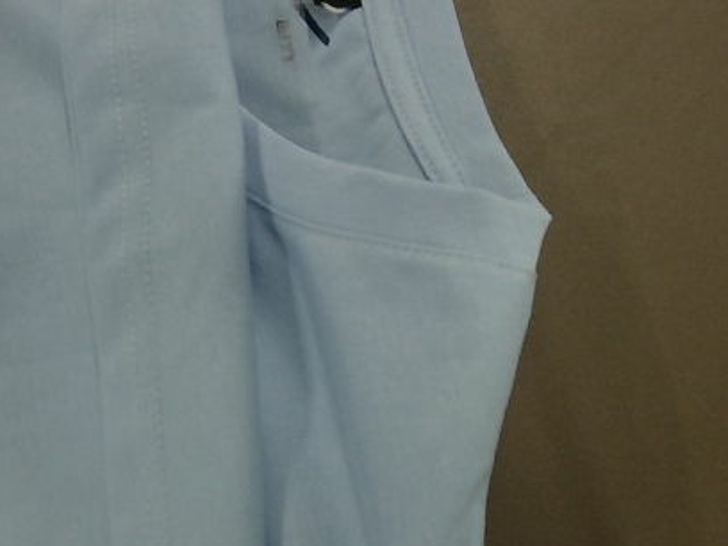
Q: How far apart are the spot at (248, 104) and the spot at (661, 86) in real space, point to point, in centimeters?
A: 11.8 centimeters
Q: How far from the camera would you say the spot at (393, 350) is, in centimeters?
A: 19.4 centimeters
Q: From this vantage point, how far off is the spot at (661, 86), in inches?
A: 9.4 inches
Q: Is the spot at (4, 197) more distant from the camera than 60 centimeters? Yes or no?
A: No
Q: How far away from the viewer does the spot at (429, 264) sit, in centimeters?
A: 20.2 centimeters
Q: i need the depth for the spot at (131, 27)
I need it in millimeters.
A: 237 millimeters
